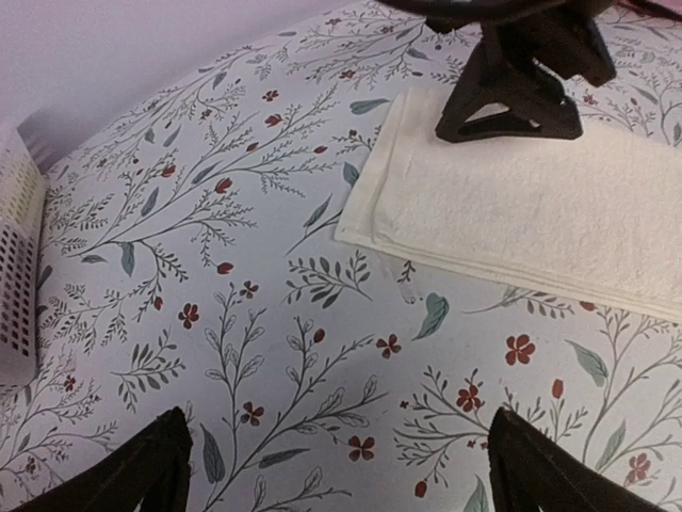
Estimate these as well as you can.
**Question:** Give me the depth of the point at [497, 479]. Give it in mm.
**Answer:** 82 mm

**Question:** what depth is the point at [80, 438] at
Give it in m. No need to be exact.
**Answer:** 0.19 m

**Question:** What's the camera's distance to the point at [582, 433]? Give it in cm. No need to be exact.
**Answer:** 13 cm

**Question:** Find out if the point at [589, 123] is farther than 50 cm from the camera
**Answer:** no

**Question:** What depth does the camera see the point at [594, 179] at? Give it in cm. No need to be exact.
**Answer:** 20 cm

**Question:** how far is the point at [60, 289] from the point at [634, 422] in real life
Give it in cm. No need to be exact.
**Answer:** 43 cm

